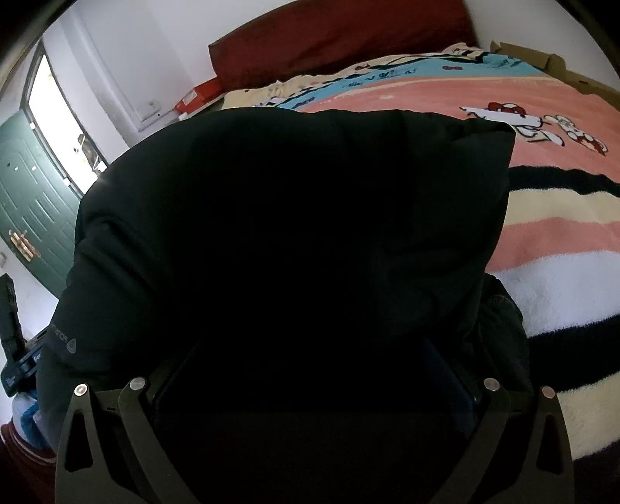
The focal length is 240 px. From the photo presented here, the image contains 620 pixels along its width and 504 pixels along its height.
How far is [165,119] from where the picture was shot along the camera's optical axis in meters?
0.99

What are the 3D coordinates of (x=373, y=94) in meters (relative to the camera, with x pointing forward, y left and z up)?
(0.469, -0.143, 0.422)

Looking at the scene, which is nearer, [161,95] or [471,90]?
[471,90]

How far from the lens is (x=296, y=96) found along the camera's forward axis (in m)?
0.76

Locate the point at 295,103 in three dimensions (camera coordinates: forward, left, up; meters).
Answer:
(0.701, 0.068, 0.569)

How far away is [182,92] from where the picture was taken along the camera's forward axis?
1.07 m

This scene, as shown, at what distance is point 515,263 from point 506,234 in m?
0.03

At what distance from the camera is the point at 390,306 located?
0.284 ft

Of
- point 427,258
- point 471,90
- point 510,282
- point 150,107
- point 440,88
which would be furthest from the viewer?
point 150,107

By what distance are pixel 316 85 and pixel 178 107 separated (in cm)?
88.7

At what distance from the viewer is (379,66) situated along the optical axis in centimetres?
68.5

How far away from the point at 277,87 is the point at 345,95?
65.7 cm

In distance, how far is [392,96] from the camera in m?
0.42

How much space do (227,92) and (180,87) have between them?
379 mm

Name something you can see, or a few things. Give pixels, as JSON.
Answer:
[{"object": "green door", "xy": [35, 217]}]

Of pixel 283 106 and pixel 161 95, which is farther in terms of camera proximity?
pixel 161 95

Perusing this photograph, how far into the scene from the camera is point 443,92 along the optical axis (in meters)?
0.37

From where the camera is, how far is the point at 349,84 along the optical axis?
0.63 m
